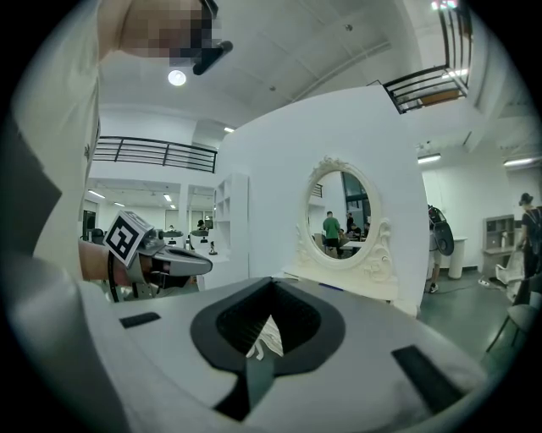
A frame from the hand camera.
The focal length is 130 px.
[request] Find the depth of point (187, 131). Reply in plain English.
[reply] Somewhere near 3.42 meters.
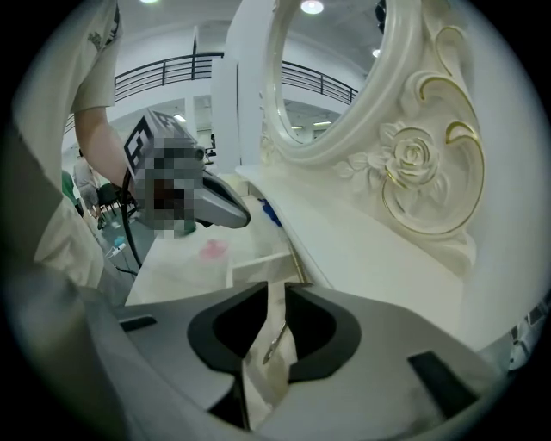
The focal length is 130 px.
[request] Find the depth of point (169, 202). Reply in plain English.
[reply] Somewhere near 0.13 meters.
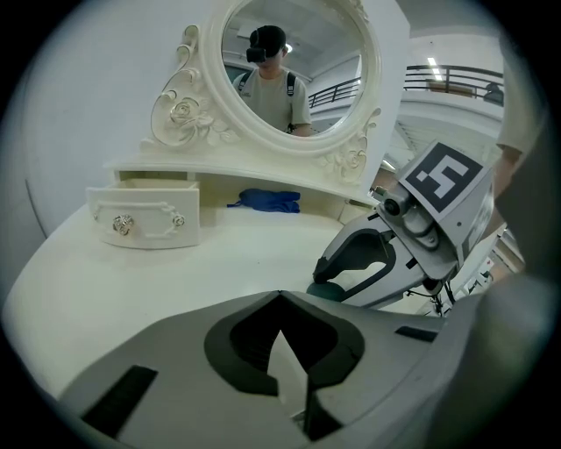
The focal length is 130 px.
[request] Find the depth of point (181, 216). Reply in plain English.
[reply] Somewhere near 0.14 meters.
